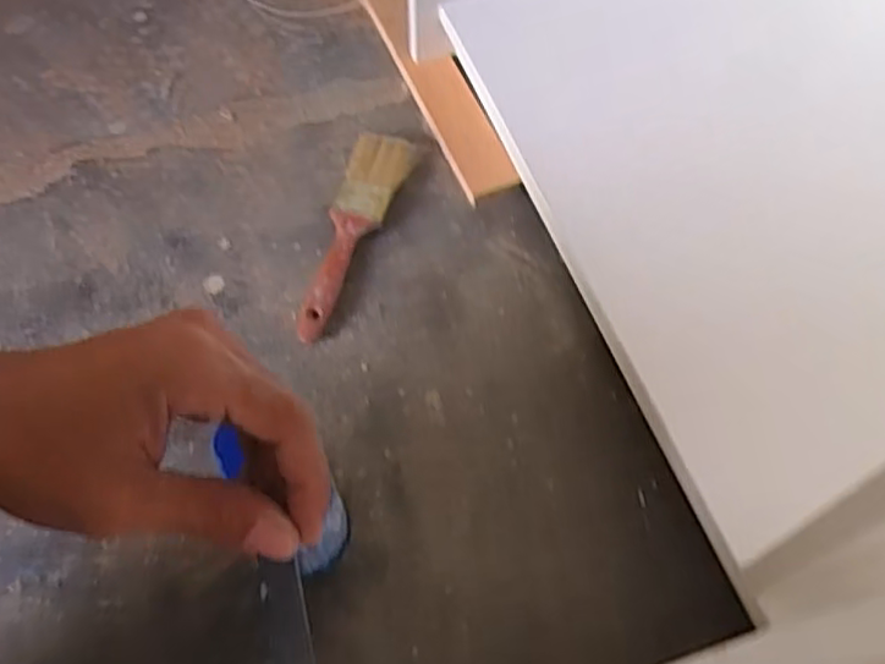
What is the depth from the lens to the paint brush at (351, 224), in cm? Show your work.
Edges: (402, 137), (301, 340)
Actual span parallel to the image plane: about 20.0 cm
Span in pixels = sqrt((402 - 301)^2 + (340 - 137)^2) = 227 px
Focal length: about 800 px
Distance from the camera = focal length * actual span / span in pixels = 800 * 20.0 / 227 = 70.5 cm
